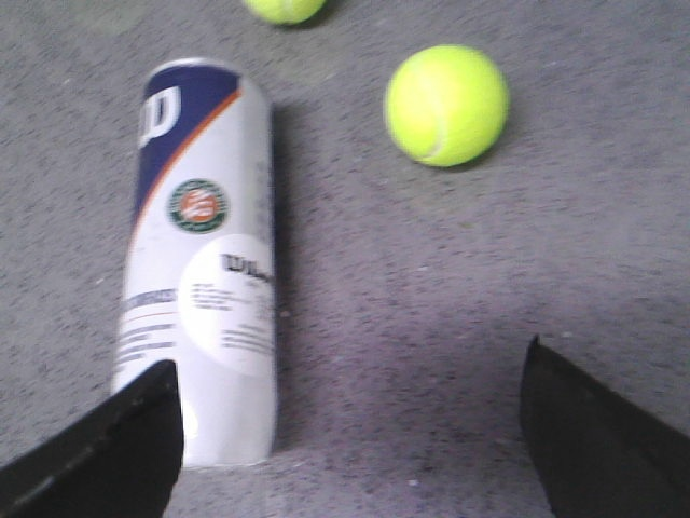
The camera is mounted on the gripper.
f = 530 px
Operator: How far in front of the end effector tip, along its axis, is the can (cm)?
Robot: 11.9 cm
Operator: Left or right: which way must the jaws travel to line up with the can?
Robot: left
